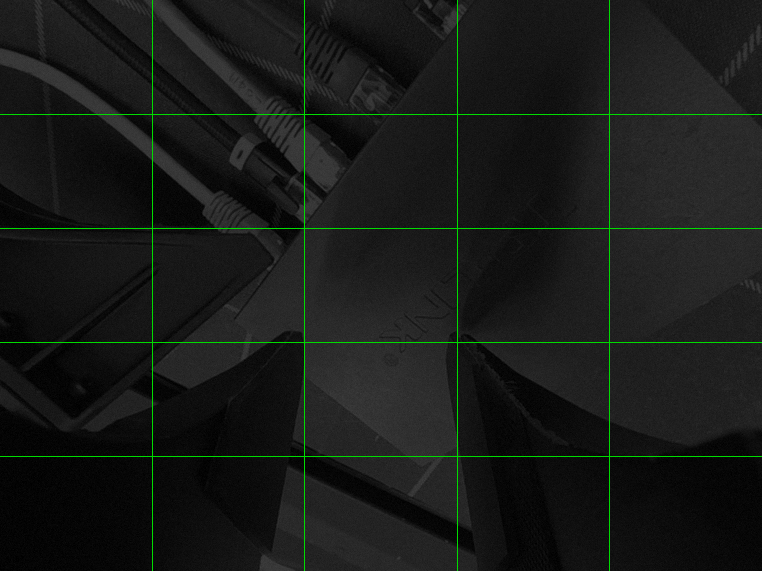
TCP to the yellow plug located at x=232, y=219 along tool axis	5 centimetres
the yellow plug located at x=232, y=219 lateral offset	5 centimetres to the left
